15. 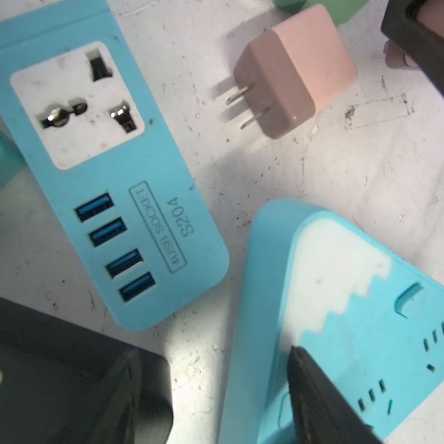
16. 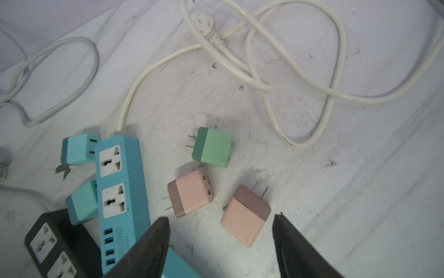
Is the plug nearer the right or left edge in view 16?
left
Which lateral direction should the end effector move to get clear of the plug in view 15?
left
